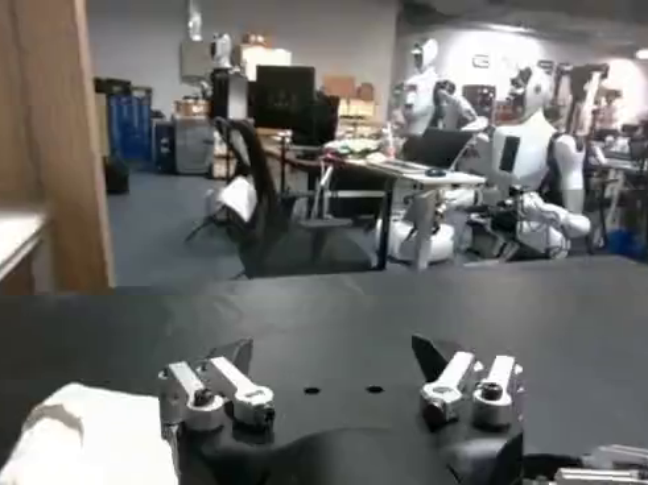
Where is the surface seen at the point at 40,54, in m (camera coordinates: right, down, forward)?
(-0.696, -0.461, 1.043)

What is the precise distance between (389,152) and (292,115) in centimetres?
58.3

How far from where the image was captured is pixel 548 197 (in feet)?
6.234

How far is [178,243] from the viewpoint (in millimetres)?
3444

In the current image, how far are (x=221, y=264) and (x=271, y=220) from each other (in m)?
1.467

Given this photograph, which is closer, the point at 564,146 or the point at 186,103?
the point at 564,146

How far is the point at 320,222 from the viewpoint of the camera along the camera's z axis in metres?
1.626

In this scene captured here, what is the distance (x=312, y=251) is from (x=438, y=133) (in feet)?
3.077

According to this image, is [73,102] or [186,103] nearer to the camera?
[73,102]

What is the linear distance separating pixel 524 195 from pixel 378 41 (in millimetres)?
5404

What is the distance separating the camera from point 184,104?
6.370m

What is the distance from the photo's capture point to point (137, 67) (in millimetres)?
6320

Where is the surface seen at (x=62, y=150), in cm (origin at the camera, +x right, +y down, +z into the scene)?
(-64.4, -22.6, 105.1)

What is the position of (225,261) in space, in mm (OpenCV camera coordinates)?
(-714, 138, 3124)

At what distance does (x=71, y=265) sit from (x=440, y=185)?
4.215 feet

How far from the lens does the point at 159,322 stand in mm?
516

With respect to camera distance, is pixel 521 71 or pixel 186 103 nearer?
pixel 521 71

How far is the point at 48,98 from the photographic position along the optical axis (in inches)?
41.66

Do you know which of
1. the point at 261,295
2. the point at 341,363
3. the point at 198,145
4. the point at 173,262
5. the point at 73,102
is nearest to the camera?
the point at 341,363

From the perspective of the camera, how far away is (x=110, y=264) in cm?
103.6

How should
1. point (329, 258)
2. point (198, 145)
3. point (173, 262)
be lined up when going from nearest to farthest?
point (329, 258), point (173, 262), point (198, 145)

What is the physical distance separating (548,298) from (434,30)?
21.019ft

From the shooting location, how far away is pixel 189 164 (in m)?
6.258
